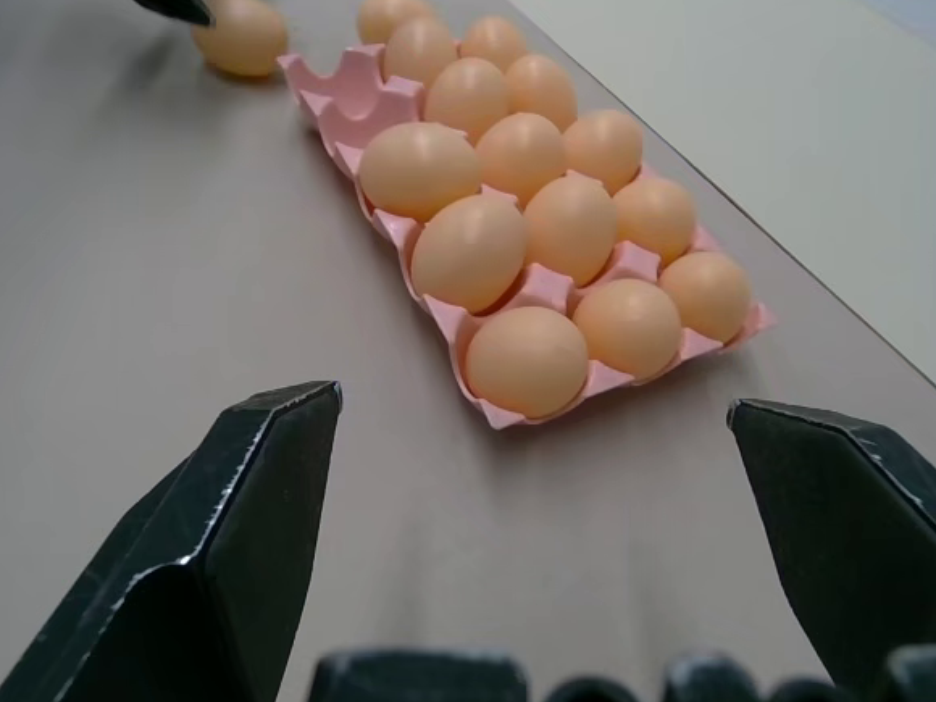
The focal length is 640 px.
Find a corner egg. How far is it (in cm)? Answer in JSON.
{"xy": [706, 284], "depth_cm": 25.8}
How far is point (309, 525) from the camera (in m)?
0.086
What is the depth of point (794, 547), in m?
0.084
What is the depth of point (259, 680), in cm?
6.6
